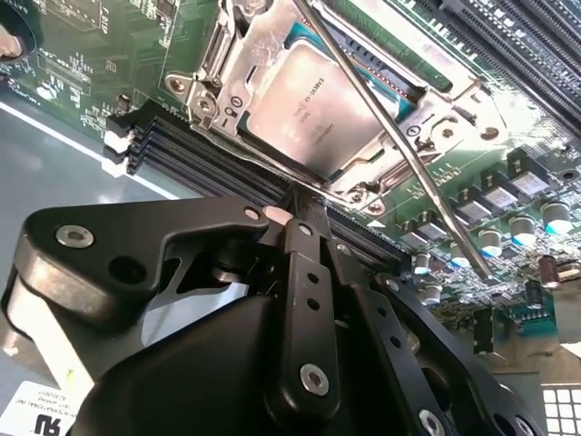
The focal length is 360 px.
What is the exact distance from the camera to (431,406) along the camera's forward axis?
0.069 metres

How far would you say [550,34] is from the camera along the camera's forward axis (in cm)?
8.7

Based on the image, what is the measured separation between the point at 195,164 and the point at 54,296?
0.108m

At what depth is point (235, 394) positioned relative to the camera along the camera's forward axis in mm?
61

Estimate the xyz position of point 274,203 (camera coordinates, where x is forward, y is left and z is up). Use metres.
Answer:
(0.174, 0.007, 0.006)

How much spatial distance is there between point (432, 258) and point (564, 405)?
3.38 inches

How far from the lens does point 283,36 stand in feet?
0.327

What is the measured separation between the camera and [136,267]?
71mm

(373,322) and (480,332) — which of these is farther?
(480,332)

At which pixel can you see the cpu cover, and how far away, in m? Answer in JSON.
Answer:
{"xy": [258, 54], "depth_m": 0.106}

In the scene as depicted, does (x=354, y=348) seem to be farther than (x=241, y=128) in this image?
No

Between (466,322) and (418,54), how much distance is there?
0.562 ft

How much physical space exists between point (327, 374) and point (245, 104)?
0.297 ft

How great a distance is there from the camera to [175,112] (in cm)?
14.7

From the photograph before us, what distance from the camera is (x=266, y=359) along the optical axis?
0.070 m

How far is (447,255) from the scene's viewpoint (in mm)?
170

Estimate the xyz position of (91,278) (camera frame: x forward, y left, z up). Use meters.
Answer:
(0.063, 0.035, -0.011)

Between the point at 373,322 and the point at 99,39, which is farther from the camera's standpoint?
the point at 99,39
